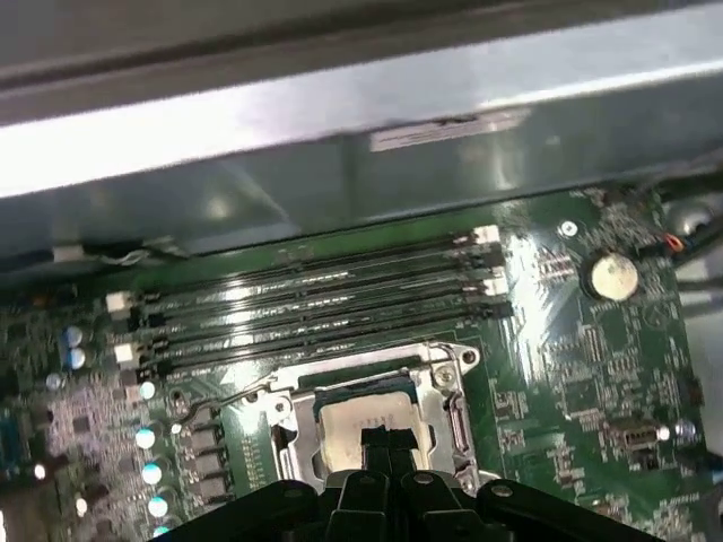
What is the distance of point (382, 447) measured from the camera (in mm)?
144

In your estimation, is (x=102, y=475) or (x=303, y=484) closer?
(x=303, y=484)

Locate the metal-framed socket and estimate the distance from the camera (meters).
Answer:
(454, 421), 0.189 meters

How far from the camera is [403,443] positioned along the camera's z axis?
148 millimetres

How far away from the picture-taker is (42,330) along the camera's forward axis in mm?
194

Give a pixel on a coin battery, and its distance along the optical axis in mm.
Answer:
(612, 274), 190 mm

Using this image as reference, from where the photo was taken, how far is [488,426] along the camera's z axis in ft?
0.639

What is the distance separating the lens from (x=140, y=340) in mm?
179

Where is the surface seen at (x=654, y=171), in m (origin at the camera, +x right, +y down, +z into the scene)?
(0.125, -0.045, 0.188)

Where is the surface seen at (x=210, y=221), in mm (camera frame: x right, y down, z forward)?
(-48, -17, 142)

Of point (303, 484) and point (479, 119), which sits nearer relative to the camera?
point (479, 119)

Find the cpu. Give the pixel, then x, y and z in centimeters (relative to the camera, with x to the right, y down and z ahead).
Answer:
(353, 414), at (-0.3, 5.8, 18.6)

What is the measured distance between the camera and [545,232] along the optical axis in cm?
19.6

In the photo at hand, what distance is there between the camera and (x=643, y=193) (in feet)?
0.643

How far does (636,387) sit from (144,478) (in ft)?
0.722

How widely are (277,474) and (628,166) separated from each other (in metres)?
0.187

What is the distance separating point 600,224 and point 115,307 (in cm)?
20.7

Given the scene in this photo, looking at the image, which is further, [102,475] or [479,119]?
[102,475]

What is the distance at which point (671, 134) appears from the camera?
12.9cm

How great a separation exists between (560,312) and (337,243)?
0.337 ft
